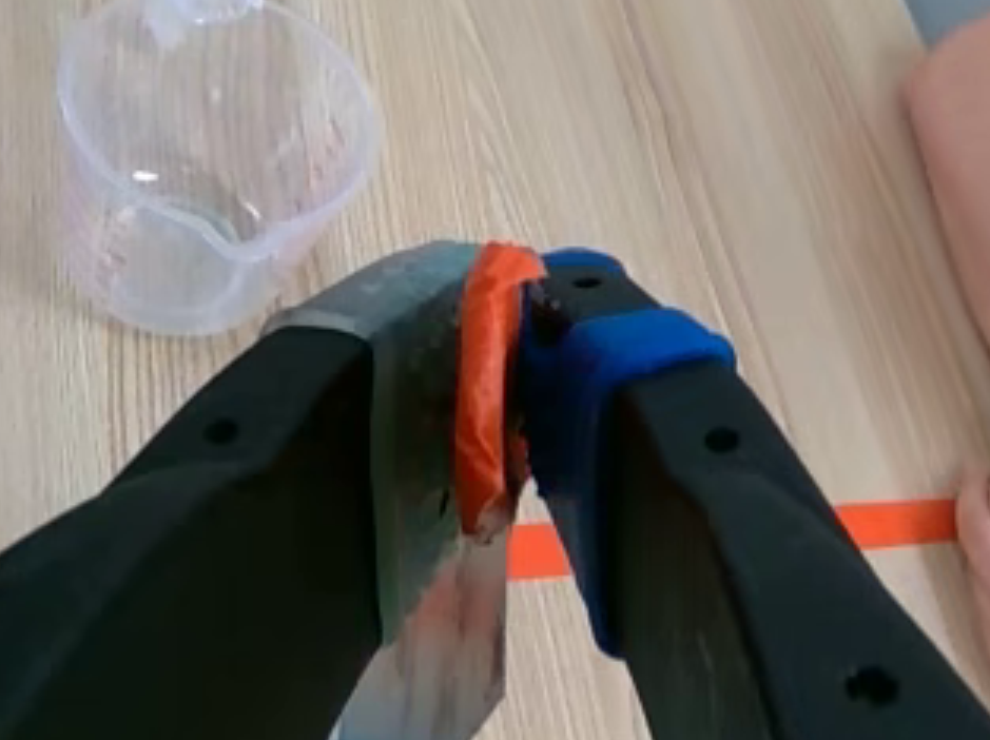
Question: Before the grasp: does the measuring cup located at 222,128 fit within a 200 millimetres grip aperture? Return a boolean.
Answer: True

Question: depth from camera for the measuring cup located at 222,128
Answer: 17.3 inches

